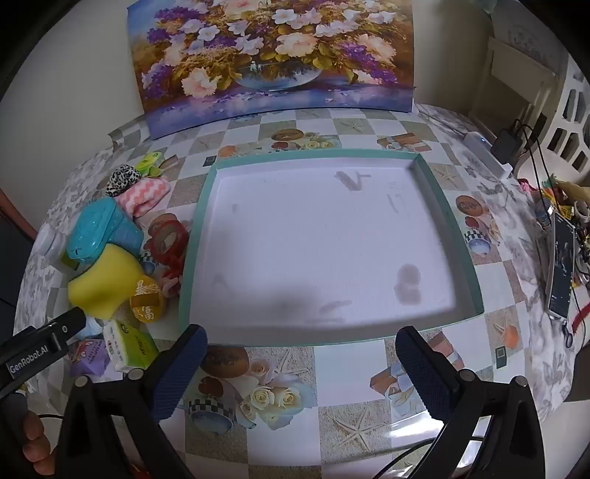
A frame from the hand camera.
> The shallow tray near (199,228) — depth? Give it in cm.
23.7
> distance from camera to the surface at (416,202)? Give it in cm.
25.9
> How far back from the lens is the surface at (221,333)? Give it in cm.
20.4
> distance camera the surface at (298,343)
Give it in cm.
19.7
> Give me the depth of the surface at (202,315). Give it in cm.
21.2
> What distance separates the surface at (316,325) from the camera? Give it in cm.
20.3
